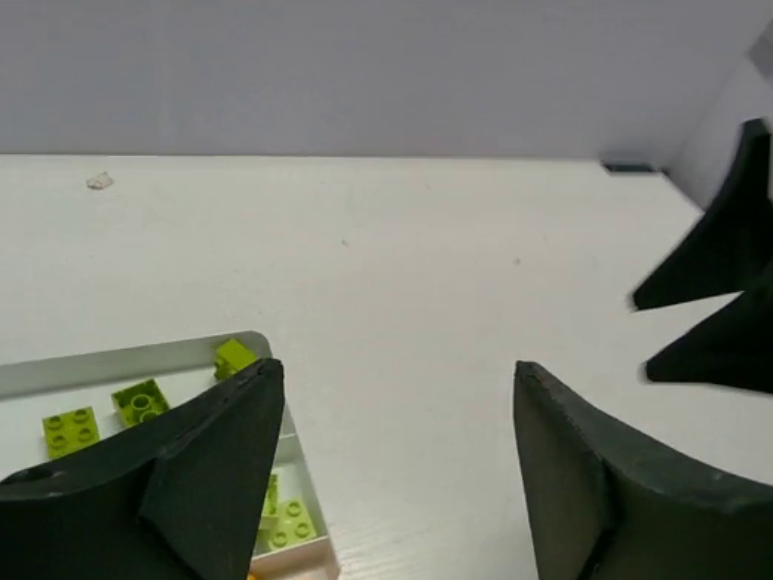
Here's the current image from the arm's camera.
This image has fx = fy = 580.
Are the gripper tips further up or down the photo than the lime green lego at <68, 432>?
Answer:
up
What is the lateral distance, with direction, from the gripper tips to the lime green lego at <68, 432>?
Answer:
left by 9 in
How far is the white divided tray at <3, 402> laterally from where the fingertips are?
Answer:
left by 12 in
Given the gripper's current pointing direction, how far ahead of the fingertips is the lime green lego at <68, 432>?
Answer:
4 in
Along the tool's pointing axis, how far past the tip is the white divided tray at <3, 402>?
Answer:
5 in
